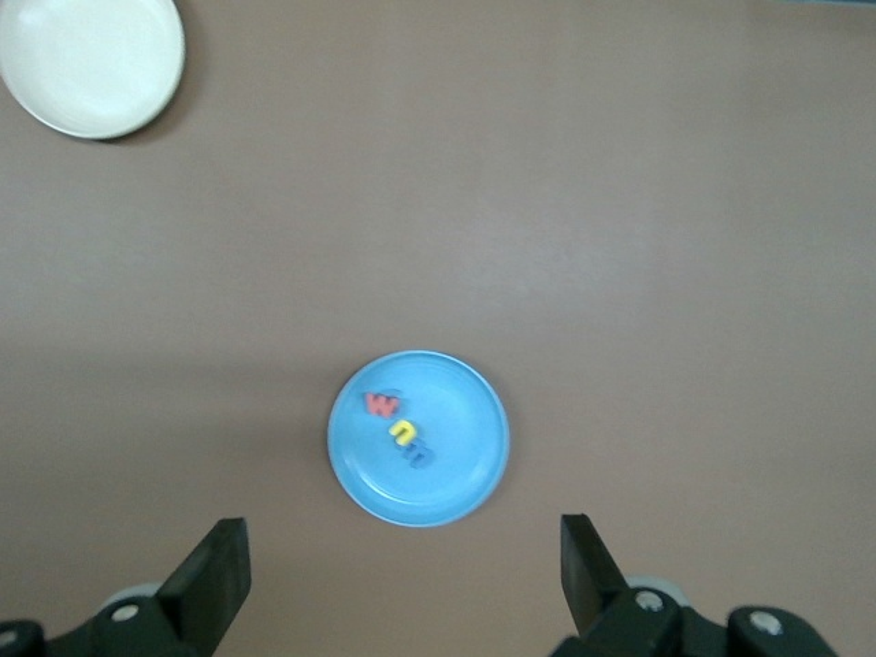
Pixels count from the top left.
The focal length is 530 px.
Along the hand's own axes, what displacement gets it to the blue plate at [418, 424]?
1.1 centimetres to the left; 9.7 centimetres down; 42.8 centimetres forward.

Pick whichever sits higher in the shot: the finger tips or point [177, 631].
The finger tips.

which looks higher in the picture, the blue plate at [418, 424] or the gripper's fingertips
The blue plate at [418, 424].

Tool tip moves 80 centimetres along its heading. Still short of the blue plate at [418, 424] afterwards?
Nope.

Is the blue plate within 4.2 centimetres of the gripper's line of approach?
Nope.

